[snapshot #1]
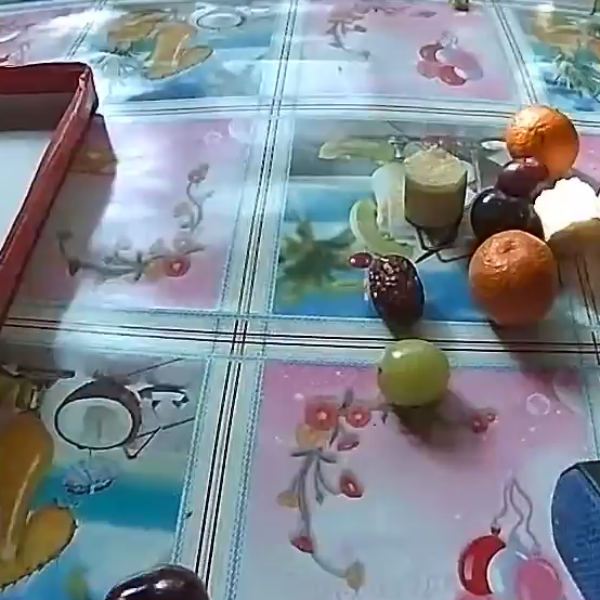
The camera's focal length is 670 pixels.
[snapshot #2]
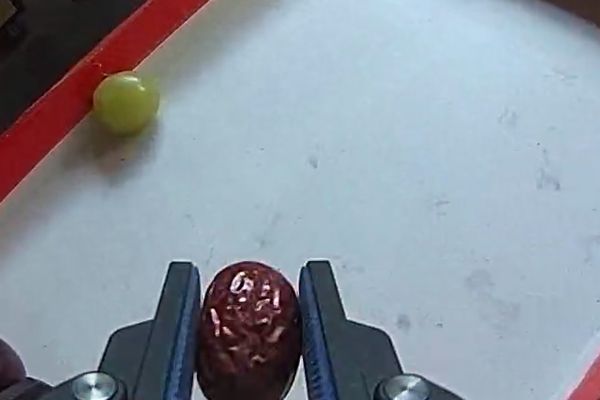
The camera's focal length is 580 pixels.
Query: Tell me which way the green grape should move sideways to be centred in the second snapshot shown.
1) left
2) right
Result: 2
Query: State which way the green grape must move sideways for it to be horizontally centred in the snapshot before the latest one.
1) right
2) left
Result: 2
